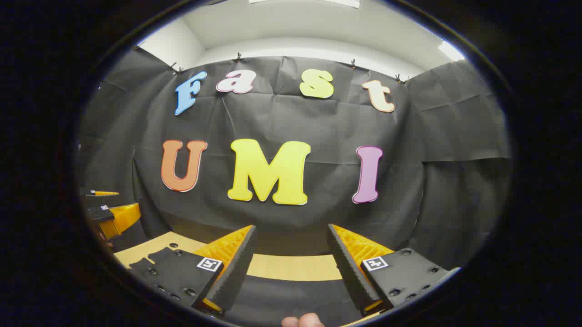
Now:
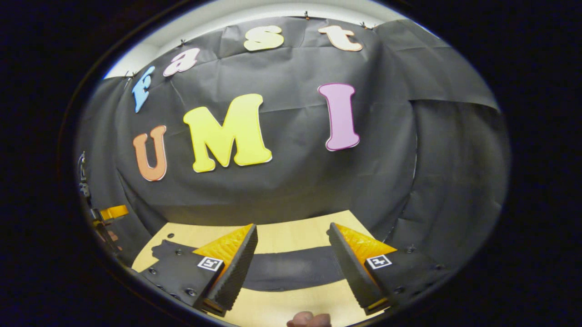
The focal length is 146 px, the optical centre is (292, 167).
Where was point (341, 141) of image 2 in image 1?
[364, 196]
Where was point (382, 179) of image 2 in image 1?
[388, 229]
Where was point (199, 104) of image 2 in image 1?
[250, 136]
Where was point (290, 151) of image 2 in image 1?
[323, 199]
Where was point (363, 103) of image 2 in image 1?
[386, 165]
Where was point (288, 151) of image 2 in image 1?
[322, 198]
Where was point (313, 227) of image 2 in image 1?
[324, 263]
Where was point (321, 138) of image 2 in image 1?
[350, 192]
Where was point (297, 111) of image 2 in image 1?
[335, 166]
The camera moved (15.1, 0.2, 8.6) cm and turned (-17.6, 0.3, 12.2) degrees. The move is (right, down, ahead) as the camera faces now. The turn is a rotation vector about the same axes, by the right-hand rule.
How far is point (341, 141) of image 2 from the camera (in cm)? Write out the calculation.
Match in image 1: (364, 196)
Lens distortion: too large to triangulate
Depth: about 55.1 cm
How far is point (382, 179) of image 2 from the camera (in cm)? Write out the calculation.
Match in image 1: (388, 229)
Lens distortion: too large to triangulate
Depth: about 62.1 cm
